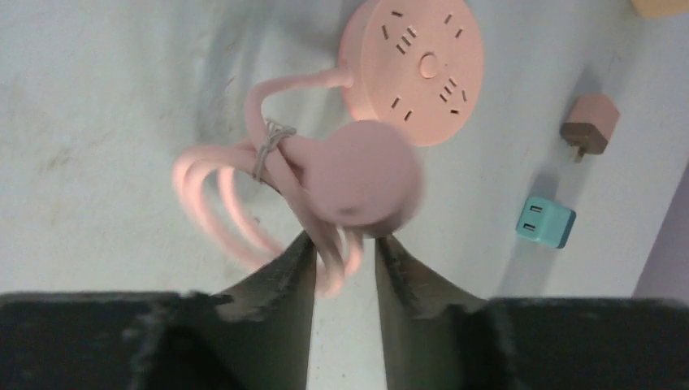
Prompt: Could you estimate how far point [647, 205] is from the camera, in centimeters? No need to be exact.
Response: ~45 cm

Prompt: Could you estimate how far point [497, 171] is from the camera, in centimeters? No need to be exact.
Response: ~31 cm

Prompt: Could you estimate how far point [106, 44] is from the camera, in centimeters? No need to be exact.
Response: ~17 cm

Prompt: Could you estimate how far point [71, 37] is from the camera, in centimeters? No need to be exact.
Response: ~16 cm

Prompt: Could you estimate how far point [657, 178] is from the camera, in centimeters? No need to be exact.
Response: ~45 cm

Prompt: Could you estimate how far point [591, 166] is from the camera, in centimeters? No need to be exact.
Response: ~38 cm

